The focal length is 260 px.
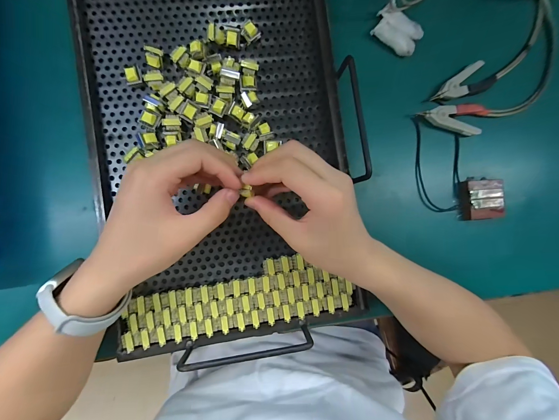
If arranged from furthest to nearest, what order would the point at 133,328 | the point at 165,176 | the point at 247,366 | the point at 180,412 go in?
1. the point at 247,366
2. the point at 180,412
3. the point at 133,328
4. the point at 165,176

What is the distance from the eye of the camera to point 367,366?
41.5 cm

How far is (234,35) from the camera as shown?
0.283 m

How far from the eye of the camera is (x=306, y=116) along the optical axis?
30.6 centimetres

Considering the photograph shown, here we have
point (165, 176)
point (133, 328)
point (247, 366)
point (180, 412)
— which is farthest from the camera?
point (247, 366)

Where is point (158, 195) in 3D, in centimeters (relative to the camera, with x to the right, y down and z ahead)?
(-8.5, -1.0, 18.2)

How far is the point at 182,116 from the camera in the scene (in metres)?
0.274

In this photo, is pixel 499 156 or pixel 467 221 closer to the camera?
pixel 467 221

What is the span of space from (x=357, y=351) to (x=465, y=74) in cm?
42.6

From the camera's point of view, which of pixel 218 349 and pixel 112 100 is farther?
pixel 218 349

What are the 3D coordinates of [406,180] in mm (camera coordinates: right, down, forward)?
(164, -38, 335)

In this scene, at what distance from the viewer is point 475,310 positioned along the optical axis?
0.851 feet

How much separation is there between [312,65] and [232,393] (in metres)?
0.434

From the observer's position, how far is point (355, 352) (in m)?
0.426

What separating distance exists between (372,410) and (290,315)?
0.144 metres

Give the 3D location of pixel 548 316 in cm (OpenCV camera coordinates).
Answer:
(32.1, 12.7, 31.0)

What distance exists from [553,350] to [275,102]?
18.08 inches

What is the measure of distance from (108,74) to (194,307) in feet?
0.890

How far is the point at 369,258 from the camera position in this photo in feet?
0.762

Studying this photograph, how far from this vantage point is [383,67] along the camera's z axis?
33.0cm

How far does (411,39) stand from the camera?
311mm

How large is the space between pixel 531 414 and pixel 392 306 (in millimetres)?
127

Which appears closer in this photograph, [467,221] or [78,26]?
[78,26]
